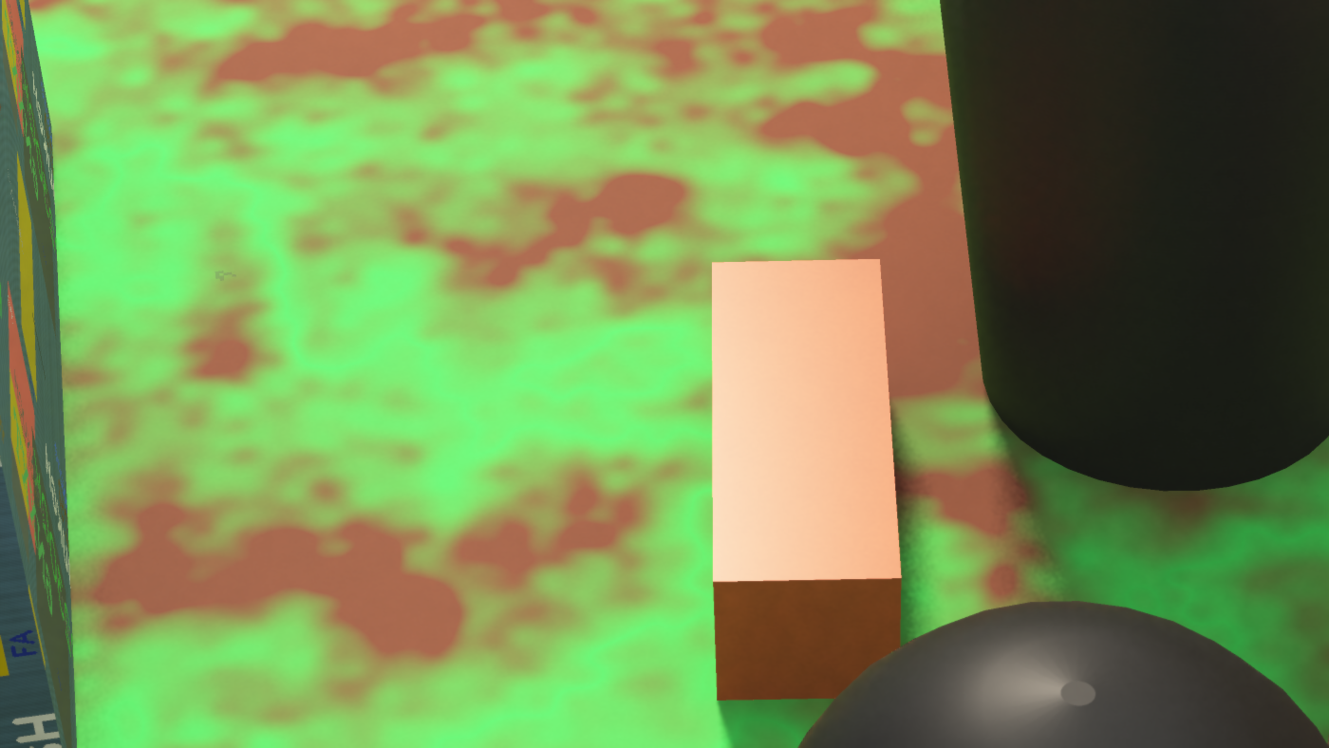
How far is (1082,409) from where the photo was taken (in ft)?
1.469

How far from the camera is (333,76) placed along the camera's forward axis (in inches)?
21.17

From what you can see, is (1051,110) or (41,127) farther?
(41,127)

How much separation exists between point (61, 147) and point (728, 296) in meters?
0.127

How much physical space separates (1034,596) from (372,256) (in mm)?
121

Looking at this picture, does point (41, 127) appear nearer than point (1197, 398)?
No

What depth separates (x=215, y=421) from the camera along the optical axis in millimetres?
472

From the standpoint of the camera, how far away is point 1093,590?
0.439 m

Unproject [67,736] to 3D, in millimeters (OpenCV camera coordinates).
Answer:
(-74, 45, 411)

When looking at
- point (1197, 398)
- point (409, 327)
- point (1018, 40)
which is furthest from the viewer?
point (409, 327)

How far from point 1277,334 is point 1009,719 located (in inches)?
4.75

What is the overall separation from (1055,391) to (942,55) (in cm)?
10.3

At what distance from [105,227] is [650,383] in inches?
3.66

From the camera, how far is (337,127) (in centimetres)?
52.7

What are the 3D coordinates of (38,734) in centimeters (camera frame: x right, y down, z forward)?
(-7.5, 4.3, 39.8)

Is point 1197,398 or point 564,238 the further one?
point 564,238

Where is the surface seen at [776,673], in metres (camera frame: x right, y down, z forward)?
(0.014, 0.038, 0.422)

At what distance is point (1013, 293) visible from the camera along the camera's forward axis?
1.454ft

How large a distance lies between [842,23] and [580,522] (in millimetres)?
127

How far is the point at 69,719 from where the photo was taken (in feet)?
1.366

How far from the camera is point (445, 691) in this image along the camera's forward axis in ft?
1.406

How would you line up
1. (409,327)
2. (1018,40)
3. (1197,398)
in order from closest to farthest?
(1018,40) < (1197,398) < (409,327)

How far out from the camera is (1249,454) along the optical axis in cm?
45.0
